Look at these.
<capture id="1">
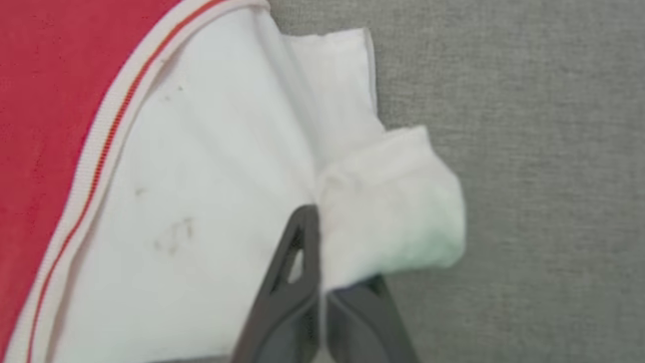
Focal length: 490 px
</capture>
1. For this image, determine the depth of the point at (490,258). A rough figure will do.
I'd estimate 16 centimetres.
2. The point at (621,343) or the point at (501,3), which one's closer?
That would be the point at (621,343).
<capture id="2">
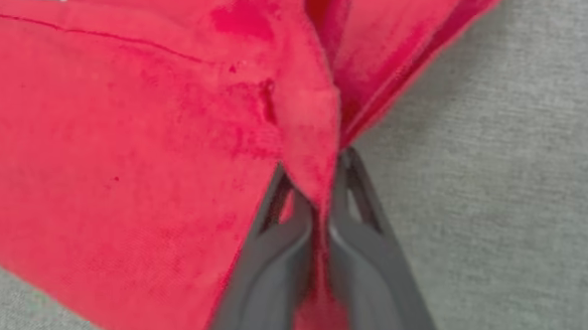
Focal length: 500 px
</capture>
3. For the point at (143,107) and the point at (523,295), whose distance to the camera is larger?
The point at (143,107).
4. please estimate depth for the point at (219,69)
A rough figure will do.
It's 16 centimetres away.
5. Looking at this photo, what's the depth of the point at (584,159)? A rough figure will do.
The camera is 15 centimetres from the point at (584,159).
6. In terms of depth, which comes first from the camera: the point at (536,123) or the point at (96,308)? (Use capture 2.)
It looks like the point at (536,123) is nearer.
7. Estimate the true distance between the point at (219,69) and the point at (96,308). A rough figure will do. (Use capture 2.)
Around 10 centimetres, point to point.
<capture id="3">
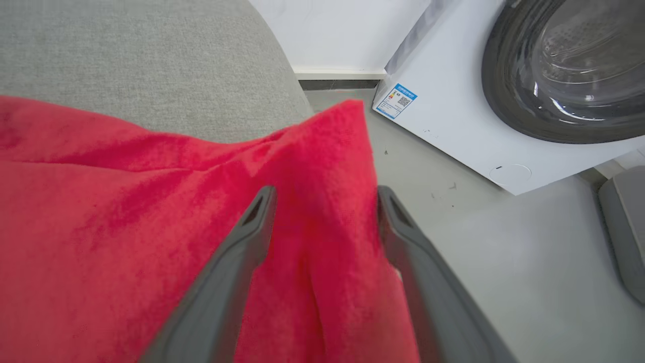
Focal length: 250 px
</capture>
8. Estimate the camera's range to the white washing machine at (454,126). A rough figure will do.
Around 75 centimetres.
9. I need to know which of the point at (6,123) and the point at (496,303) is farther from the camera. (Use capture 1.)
My answer is the point at (6,123).
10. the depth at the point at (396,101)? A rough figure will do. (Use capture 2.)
16 centimetres.
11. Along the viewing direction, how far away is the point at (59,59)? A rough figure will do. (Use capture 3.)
14 centimetres from the camera.
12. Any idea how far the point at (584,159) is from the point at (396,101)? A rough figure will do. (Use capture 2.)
6 centimetres
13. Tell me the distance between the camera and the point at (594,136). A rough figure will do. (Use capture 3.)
Roughly 57 centimetres from the viewpoint.
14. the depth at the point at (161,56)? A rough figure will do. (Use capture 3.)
About 18 centimetres.
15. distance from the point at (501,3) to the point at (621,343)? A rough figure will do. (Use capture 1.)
I get 13 centimetres.
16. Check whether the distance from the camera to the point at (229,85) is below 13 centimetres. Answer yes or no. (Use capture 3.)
no
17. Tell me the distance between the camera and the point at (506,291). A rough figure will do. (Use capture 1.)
Roughly 16 centimetres.
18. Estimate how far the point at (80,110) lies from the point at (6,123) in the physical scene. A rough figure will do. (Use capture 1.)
4 centimetres
